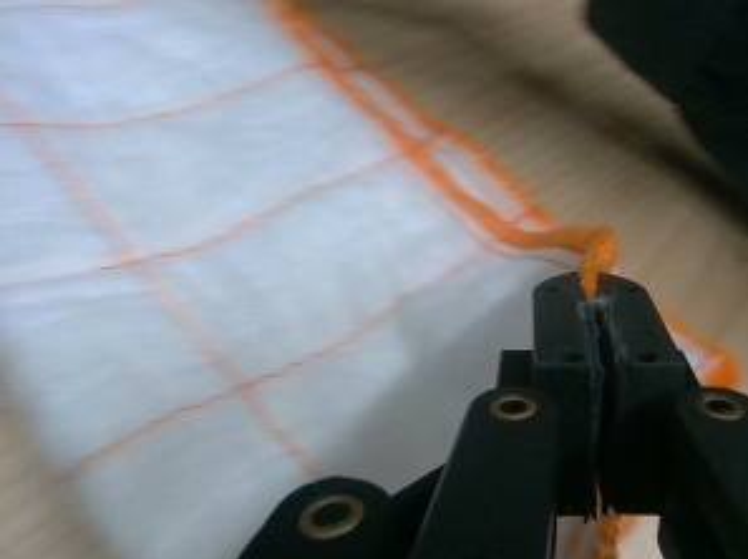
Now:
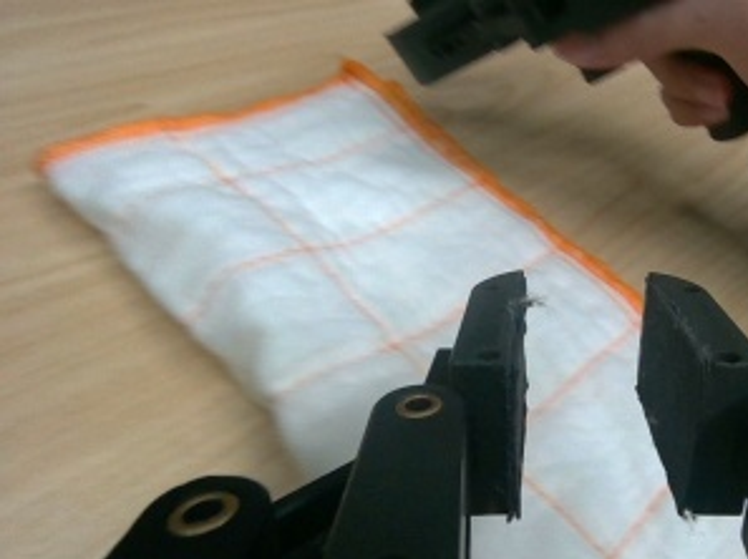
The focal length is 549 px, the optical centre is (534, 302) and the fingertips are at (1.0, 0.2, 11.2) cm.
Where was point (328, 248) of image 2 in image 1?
[69, 127]
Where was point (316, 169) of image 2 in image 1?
[80, 21]
